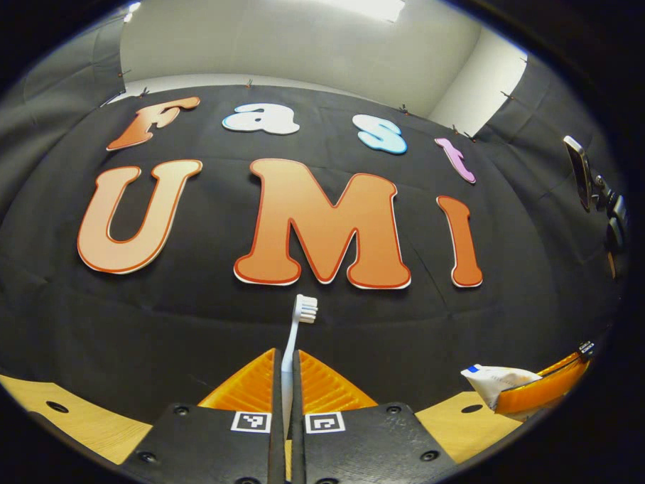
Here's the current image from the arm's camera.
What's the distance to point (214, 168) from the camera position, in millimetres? Roughly 452 millimetres.
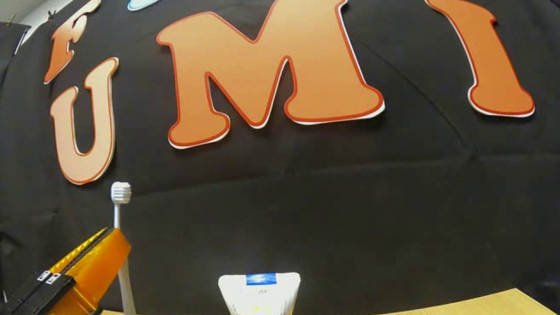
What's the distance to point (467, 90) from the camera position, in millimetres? Roughly 361 millimetres.
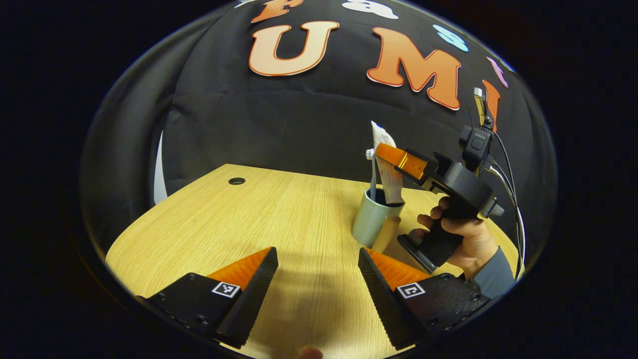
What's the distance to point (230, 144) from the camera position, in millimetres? Roughly 567 millimetres.
